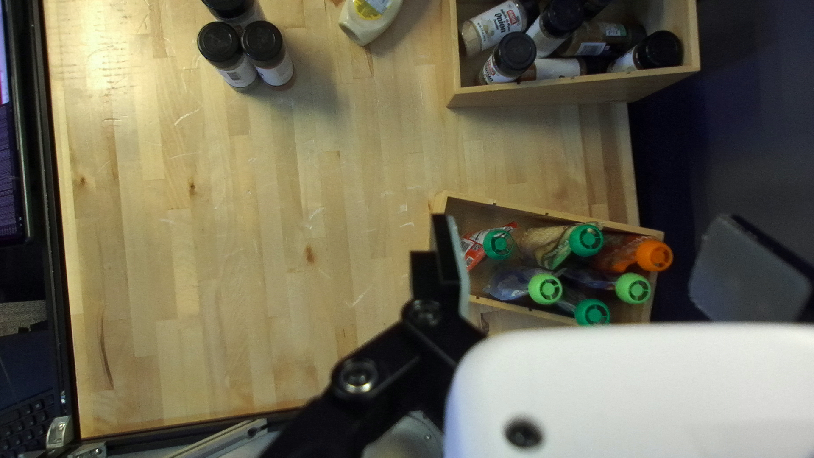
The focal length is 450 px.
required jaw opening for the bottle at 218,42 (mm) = 37
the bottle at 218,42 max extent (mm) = 90
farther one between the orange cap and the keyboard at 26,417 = keyboard
